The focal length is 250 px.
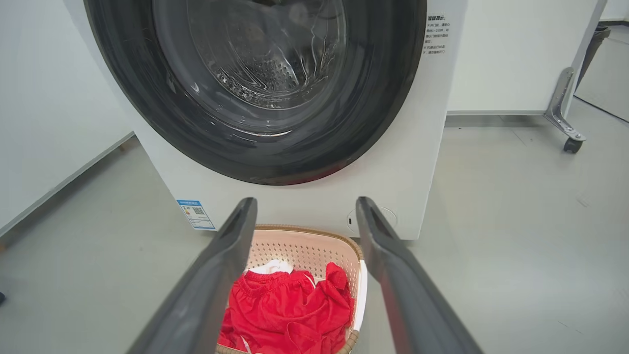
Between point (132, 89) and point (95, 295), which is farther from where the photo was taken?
point (95, 295)

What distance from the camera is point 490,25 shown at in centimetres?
82.0

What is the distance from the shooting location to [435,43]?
0.358 metres

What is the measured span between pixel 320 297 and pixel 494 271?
390mm

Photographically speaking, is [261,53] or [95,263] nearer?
[261,53]

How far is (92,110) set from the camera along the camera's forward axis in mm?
1000

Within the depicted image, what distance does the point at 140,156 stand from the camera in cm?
126.8

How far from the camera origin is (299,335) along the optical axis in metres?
0.402

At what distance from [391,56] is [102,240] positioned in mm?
989

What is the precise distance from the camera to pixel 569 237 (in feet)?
1.852

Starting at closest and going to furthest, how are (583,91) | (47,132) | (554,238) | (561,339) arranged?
(561,339) → (554,238) → (47,132) → (583,91)

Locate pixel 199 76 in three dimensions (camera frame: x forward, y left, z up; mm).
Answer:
(470, 209, 182)

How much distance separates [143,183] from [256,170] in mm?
850

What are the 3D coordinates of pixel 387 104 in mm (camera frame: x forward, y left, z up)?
(384, -108, 108)

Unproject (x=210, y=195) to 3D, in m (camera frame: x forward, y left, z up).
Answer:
(0.598, 0.249, -0.046)

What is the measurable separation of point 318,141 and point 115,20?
36.0 centimetres

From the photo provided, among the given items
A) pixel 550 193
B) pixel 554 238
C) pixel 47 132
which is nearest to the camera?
pixel 554 238

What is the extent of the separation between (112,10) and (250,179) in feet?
1.081

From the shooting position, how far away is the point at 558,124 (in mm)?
889

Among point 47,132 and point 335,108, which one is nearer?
point 335,108

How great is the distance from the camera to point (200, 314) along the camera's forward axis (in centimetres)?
6.0

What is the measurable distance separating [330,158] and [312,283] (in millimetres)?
255

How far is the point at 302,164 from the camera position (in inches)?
17.99
